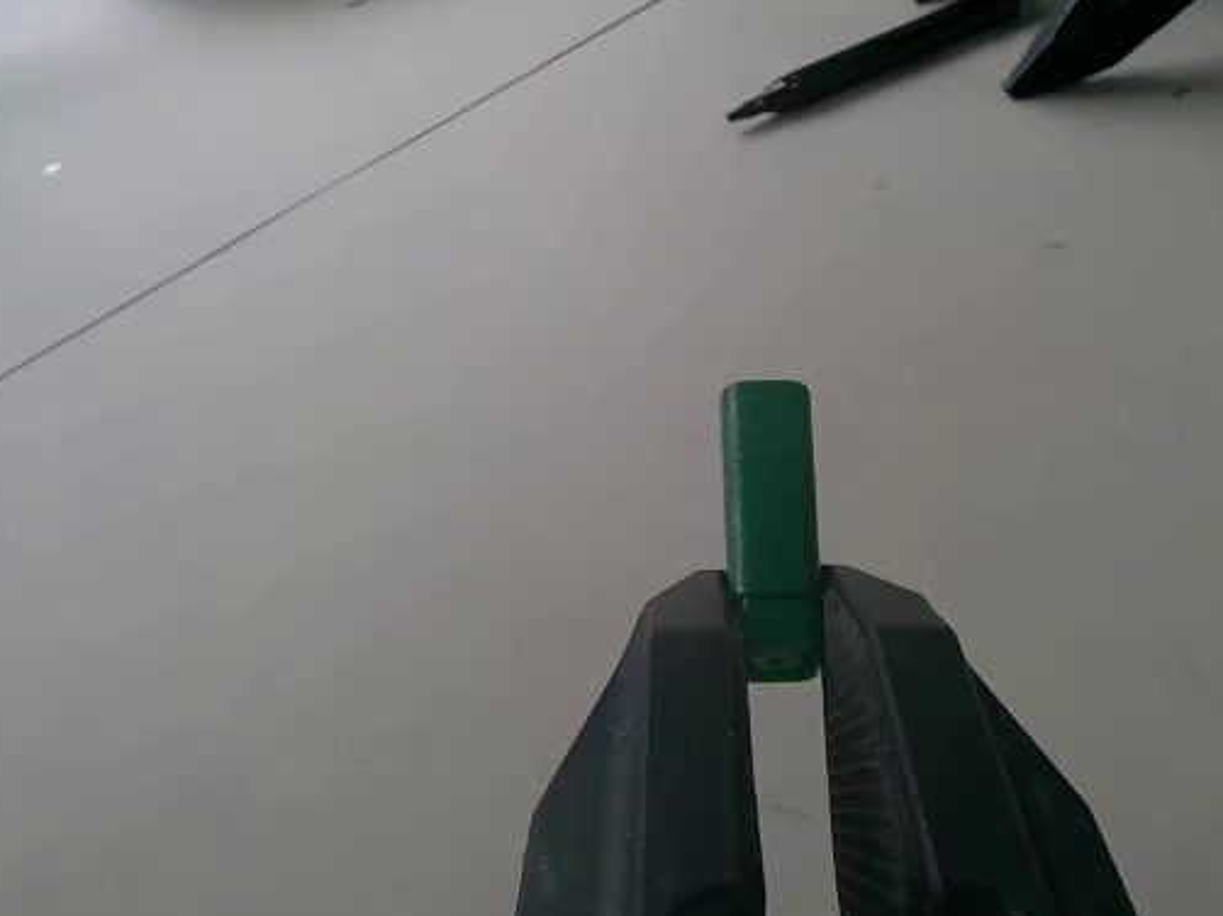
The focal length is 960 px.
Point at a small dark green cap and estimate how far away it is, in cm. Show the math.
Position in the image: (768, 434)
Edges: (765, 380), (778, 680)
Span in the image = √((778 - 765)² + (680 - 380)²) = 300 px
Actual span ≈ 3.3 cm
Depth = focal length × actual span / span in the image = 960 × 3.3 / 300 = 10.6 cm
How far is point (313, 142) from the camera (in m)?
0.30
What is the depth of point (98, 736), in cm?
16.9
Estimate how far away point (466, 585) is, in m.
0.18
